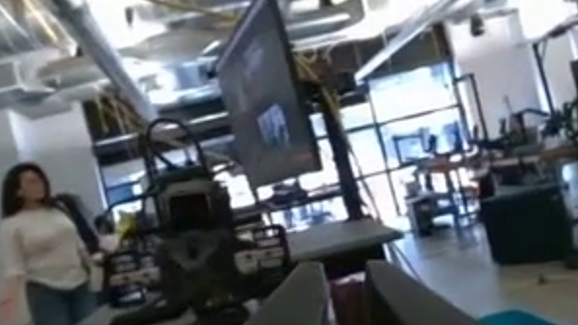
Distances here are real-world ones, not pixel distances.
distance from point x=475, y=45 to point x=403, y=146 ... 3.6 feet
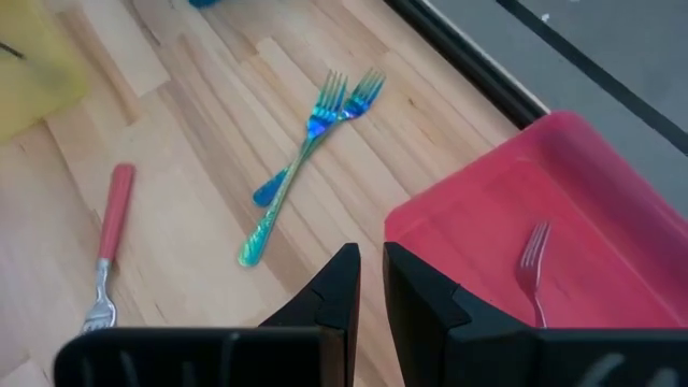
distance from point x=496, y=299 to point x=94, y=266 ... 1.2 feet
